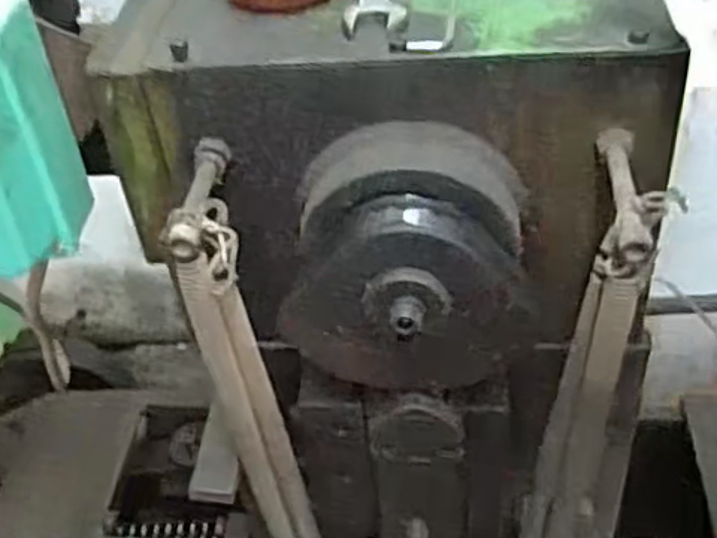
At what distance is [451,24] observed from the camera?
44.4 centimetres

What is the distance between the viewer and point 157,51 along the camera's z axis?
452mm

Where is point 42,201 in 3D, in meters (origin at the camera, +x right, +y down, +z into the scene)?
(-0.152, -0.033, 0.422)

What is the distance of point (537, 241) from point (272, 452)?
0.649 ft

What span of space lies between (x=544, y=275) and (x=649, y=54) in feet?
0.448

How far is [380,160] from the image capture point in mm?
442

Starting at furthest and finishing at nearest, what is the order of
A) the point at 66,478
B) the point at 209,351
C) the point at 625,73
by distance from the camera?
the point at 66,478 → the point at 209,351 → the point at 625,73

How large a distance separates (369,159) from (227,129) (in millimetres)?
81

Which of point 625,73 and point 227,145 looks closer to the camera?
point 625,73

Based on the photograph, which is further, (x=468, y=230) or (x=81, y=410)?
(x=81, y=410)

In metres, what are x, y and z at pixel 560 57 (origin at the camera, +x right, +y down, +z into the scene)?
(0.097, -0.102, 0.422)

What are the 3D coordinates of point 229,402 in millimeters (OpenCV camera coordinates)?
(-72, 74, 490)

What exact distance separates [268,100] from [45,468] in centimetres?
52.5

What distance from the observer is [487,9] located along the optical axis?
1.482 feet

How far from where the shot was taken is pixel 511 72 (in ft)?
1.418

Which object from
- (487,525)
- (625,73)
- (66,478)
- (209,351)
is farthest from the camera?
(66,478)

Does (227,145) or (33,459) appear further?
(33,459)

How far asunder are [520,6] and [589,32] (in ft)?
0.143

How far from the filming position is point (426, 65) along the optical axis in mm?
436

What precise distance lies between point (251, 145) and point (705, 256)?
1046mm

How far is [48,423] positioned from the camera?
0.848m

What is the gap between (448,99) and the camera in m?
0.450

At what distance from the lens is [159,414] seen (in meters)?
0.936
